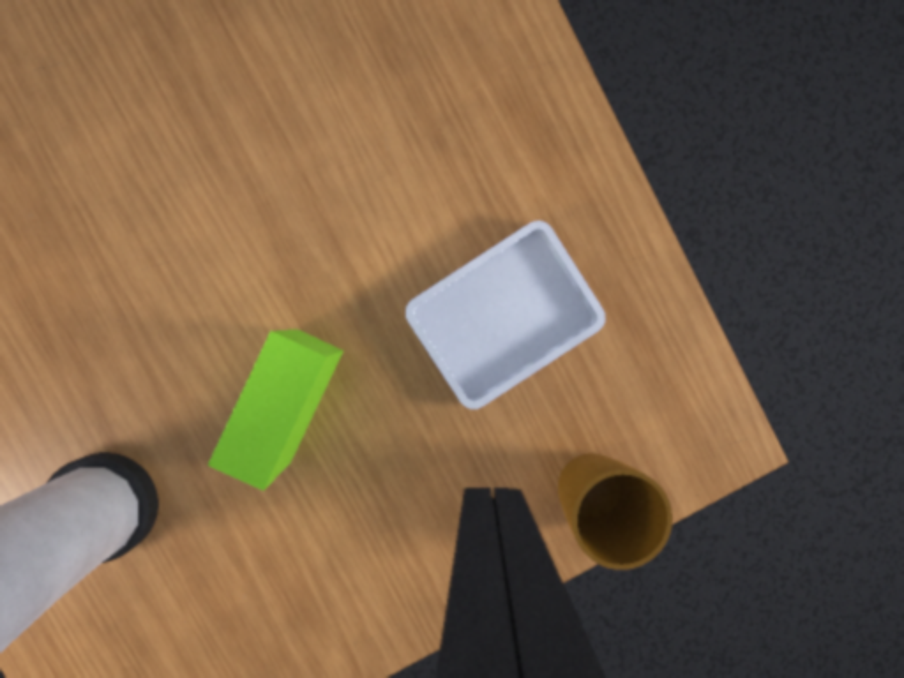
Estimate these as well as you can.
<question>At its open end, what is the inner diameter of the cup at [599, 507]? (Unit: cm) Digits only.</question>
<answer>6.8</answer>
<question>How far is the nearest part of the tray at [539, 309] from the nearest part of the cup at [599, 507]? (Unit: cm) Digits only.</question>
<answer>8.4</answer>
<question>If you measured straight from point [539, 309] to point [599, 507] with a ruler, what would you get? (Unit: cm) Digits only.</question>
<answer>18.3</answer>
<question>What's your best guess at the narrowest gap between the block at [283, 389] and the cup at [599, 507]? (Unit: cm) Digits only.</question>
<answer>21.1</answer>
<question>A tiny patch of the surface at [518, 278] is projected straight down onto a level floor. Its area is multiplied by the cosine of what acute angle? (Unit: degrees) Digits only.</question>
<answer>0</answer>
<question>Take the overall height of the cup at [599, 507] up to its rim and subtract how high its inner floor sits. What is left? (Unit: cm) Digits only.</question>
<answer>7.9</answer>
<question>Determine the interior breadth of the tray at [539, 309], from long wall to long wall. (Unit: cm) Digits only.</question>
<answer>9.4</answer>
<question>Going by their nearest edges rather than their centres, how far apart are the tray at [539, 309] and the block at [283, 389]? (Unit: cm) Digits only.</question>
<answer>6.2</answer>
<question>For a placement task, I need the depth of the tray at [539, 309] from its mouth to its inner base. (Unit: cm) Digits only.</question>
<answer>1.7</answer>
